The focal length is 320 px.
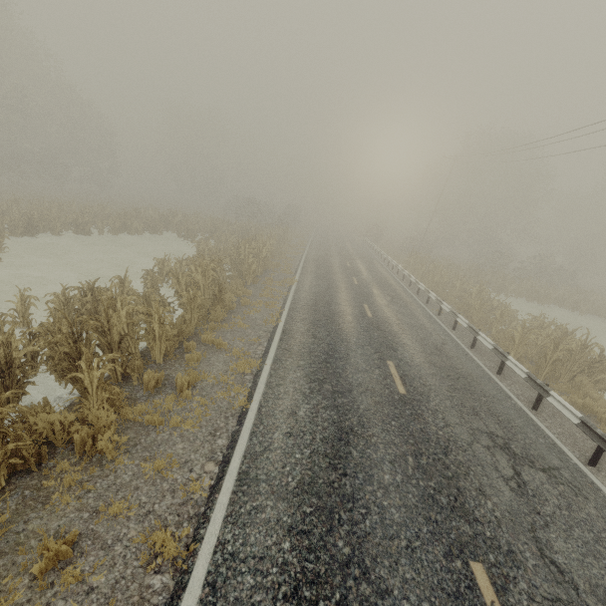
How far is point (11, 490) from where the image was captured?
453 centimetres

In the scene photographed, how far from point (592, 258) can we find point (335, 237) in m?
30.3

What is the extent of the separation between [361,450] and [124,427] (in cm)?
451

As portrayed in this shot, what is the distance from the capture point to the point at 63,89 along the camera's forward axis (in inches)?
1353

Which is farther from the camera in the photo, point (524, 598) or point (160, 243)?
point (160, 243)

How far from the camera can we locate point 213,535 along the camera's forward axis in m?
4.29

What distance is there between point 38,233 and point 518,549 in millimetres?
25718

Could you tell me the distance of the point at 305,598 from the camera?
12.3 feet

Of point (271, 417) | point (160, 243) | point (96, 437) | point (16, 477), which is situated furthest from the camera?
point (160, 243)

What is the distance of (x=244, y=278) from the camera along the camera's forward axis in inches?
671

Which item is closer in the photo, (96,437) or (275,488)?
(275,488)

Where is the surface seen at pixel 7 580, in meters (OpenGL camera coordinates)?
(-3.33, -3.13, -3.57)

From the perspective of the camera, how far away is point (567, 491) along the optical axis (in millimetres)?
6159

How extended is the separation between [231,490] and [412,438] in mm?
3829

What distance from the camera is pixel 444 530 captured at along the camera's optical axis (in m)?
4.84

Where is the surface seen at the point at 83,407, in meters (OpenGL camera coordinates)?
(-4.01, -1.90, -5.77)

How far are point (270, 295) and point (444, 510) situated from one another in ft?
37.5

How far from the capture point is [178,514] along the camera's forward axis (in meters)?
4.61

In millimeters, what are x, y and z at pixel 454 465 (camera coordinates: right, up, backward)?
(2893, -3125, -6175)

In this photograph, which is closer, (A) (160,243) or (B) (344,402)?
(B) (344,402)

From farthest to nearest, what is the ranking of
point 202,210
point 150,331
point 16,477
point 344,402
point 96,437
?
point 202,210 → point 150,331 → point 344,402 → point 96,437 → point 16,477

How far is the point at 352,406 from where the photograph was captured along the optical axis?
294 inches
